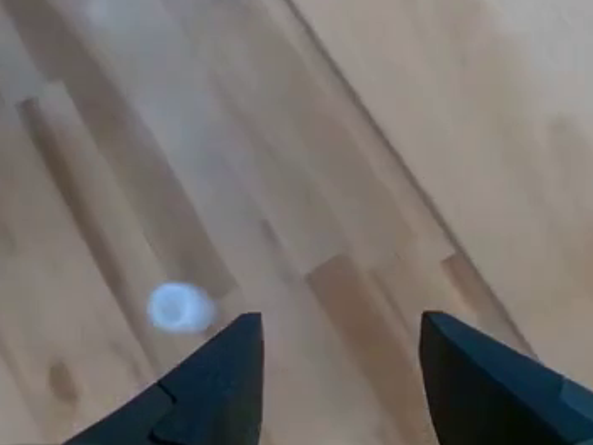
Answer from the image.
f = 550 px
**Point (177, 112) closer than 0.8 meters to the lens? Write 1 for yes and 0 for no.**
1

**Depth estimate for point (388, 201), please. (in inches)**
16.6

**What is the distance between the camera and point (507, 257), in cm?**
25.7

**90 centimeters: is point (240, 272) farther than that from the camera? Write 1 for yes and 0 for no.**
0

